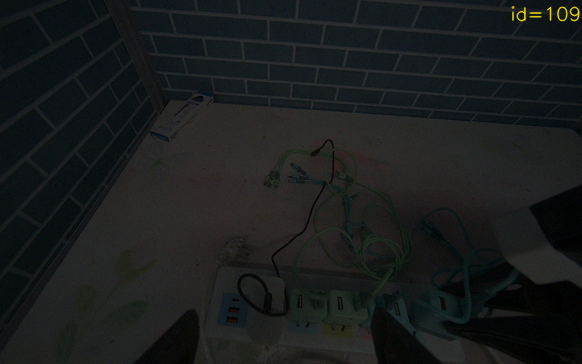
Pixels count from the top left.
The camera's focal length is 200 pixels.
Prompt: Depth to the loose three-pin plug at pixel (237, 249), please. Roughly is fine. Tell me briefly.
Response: About 321mm from the camera.

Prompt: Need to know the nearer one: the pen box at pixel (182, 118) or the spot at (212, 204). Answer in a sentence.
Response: The spot at (212, 204) is in front.

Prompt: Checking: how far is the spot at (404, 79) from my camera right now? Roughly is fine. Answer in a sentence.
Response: It's roughly 520mm from the lens.

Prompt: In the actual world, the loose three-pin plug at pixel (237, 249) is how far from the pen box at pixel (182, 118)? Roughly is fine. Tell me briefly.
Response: Roughly 345mm in a straight line.

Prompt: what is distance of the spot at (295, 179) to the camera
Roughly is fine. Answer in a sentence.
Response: I'd say 409mm.

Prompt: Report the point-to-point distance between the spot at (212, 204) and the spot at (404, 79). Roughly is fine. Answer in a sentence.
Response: The distance is about 549mm.

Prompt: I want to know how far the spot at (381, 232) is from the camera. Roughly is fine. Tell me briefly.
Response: 352mm from the camera.

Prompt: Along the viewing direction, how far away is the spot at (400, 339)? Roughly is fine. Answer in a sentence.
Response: It's about 71mm away.

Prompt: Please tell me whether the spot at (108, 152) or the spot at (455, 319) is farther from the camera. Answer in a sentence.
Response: It's the spot at (108, 152).

